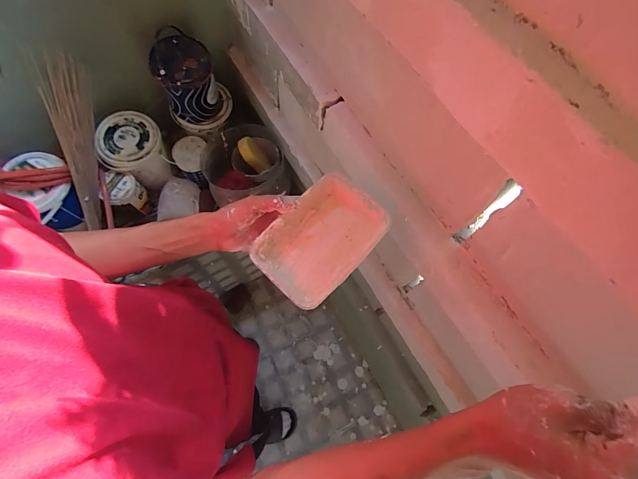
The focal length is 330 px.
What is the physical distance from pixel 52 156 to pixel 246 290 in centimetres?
87.4

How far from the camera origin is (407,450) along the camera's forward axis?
276mm

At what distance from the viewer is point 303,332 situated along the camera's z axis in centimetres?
147.6

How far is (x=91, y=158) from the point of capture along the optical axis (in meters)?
0.87

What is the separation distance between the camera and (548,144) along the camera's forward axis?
0.27m

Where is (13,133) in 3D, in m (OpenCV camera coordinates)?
(-0.791, -0.274, 0.859)

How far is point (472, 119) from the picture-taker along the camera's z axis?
31.5cm

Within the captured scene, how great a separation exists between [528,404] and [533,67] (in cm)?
25.0

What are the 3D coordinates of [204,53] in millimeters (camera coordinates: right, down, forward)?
(-294, -478, 853)

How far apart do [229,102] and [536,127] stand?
0.94 m

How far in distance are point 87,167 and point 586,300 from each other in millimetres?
1067

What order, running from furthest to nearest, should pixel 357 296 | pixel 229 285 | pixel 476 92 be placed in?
pixel 229 285, pixel 357 296, pixel 476 92

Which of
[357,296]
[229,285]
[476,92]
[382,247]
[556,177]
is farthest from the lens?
[229,285]

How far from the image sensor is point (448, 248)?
20.06 inches

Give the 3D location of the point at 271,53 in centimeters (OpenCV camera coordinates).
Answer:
(-10.3, -40.0, 71.2)

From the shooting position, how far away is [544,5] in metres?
0.26

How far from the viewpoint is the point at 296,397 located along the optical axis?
4.553 feet

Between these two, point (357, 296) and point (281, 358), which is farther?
point (281, 358)

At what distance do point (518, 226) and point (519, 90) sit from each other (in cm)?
16.7

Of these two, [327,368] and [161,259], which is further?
[327,368]

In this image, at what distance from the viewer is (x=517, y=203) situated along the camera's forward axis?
1.211 feet

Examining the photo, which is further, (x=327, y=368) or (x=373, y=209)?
(x=327, y=368)

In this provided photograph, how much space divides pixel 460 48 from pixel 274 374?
1.39 metres
